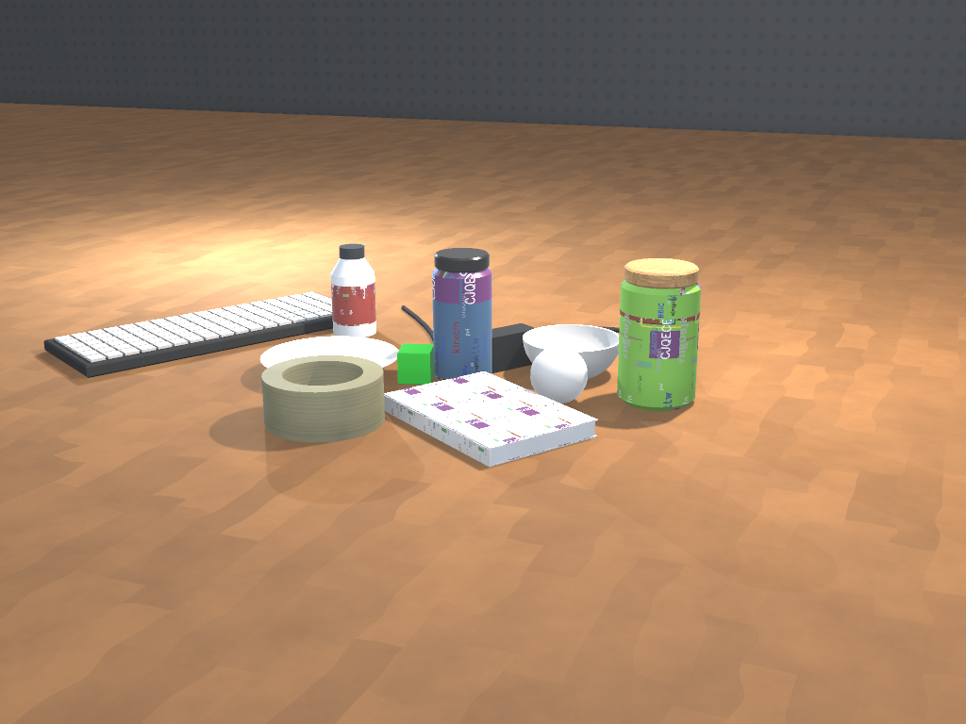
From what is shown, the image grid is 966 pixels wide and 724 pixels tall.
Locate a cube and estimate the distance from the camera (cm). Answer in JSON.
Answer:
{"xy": [415, 364], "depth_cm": 118.4}

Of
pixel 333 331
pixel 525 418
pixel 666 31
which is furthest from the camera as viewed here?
pixel 666 31

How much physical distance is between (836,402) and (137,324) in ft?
2.611

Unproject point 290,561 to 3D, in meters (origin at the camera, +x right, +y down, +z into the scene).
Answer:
(-0.137, 0.142, 0.815)

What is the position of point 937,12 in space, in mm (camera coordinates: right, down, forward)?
(1279, -984, 3222)

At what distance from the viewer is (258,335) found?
133.4 centimetres

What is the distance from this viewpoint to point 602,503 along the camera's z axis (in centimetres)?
90.6

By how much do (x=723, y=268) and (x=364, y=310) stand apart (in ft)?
2.030

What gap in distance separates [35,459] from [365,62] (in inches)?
124.89

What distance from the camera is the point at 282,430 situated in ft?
3.421

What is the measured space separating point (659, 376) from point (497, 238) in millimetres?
883

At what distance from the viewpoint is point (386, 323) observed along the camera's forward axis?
1.419 meters

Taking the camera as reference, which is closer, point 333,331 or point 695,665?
point 695,665

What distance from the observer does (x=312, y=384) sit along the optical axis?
43.89 inches

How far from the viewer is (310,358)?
1.118 meters

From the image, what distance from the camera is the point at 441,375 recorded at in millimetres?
1187

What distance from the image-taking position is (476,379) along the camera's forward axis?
45.41 inches

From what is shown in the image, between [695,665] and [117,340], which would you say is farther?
[117,340]

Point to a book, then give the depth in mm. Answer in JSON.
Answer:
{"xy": [490, 418], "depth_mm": 1046}
